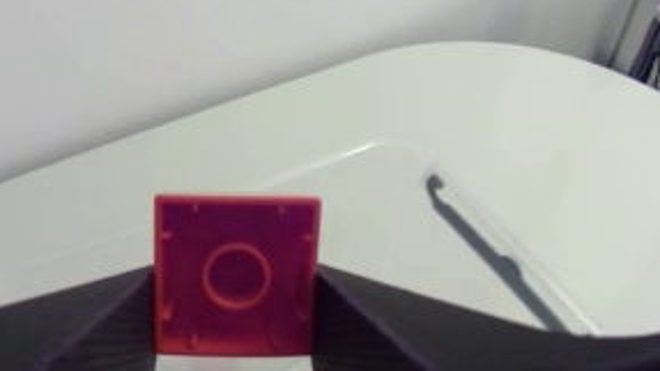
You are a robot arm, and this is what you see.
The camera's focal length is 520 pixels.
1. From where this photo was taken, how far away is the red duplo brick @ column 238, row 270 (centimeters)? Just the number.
10.0
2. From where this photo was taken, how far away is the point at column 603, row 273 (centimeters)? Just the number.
47.2
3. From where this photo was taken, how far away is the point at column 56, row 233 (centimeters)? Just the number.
40.3
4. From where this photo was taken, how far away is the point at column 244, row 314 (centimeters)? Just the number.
10.1
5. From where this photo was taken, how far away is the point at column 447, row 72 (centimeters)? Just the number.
68.9
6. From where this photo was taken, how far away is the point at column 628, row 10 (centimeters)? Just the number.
74.9
